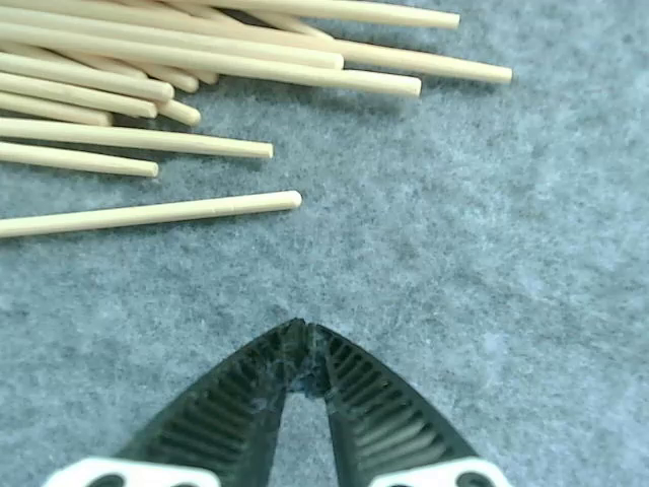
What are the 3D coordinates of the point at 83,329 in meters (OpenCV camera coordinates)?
(-0.077, 0.026, 0.139)

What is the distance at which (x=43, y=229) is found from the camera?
0.142m

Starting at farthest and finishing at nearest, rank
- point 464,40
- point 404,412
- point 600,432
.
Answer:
point 464,40 > point 600,432 > point 404,412

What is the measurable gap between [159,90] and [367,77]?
0.212 feet

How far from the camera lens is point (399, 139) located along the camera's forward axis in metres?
0.147

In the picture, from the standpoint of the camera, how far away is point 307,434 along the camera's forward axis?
132 mm

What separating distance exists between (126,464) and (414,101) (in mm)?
126

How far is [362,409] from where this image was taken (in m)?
0.092

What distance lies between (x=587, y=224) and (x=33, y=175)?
0.175m

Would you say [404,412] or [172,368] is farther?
[172,368]

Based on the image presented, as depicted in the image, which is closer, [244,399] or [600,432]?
[244,399]

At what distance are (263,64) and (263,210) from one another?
0.047 meters

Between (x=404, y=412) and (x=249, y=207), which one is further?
(x=249, y=207)

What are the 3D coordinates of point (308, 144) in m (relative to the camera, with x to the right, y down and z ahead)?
(-0.009, -0.032, 0.147)

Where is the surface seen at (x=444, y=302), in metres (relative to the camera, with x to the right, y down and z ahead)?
(0.033, 0.018, 0.138)

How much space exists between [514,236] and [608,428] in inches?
2.40

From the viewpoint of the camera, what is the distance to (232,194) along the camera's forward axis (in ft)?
0.476

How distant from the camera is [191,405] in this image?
89 millimetres

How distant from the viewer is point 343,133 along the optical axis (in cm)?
14.7

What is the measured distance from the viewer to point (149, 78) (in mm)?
150

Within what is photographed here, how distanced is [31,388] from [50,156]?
0.071 metres

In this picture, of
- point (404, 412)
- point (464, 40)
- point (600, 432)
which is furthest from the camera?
point (464, 40)

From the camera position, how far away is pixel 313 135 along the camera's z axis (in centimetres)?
14.7
